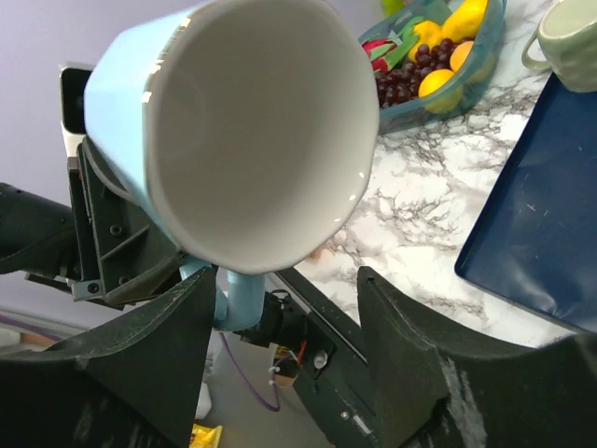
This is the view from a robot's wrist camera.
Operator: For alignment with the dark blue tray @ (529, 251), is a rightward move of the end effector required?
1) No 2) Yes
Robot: 2
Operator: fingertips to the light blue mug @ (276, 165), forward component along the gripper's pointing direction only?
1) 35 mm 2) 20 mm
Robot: 2
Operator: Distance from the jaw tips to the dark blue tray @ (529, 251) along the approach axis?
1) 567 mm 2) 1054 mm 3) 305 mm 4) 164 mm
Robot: 4
